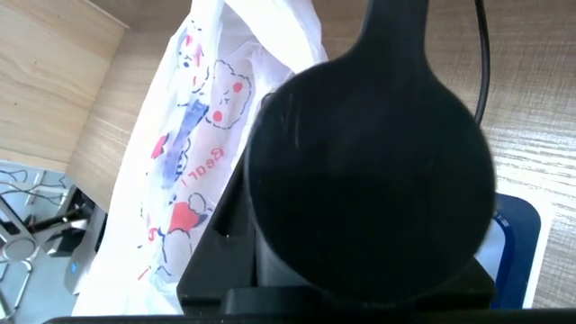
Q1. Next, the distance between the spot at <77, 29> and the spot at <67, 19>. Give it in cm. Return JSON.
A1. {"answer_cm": 1.9}

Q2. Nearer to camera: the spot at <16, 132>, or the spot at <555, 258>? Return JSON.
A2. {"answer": "spot at <555, 258>"}

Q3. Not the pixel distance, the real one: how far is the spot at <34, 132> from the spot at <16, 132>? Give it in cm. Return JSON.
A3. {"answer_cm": 2.3}

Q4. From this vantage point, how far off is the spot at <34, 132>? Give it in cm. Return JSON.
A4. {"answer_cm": 51.0}

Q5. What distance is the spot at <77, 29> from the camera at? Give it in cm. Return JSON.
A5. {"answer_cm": 50.6}

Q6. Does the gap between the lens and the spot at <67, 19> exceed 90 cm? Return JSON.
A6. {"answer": false}

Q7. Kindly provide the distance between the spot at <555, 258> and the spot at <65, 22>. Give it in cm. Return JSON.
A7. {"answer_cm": 69.0}

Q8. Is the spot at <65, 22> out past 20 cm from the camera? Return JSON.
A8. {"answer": true}

